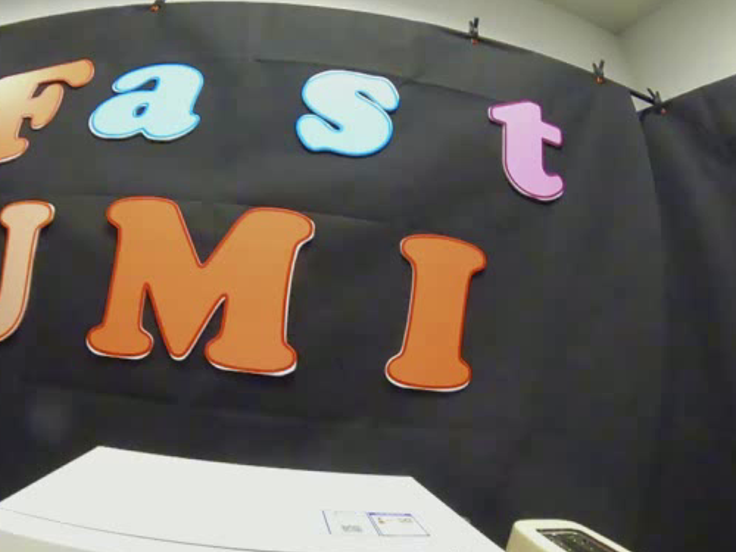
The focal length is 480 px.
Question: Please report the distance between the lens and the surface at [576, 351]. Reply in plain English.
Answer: Around 895 millimeters.

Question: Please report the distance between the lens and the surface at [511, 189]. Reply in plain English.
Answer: Around 958 millimeters.

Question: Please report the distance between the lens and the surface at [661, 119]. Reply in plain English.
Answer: Around 1122 millimeters.

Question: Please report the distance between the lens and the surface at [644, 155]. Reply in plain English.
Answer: Around 1089 millimeters.

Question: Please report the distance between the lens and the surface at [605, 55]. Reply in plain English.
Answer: Around 1253 millimeters.

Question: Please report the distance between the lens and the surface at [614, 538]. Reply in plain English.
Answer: Around 796 millimeters.

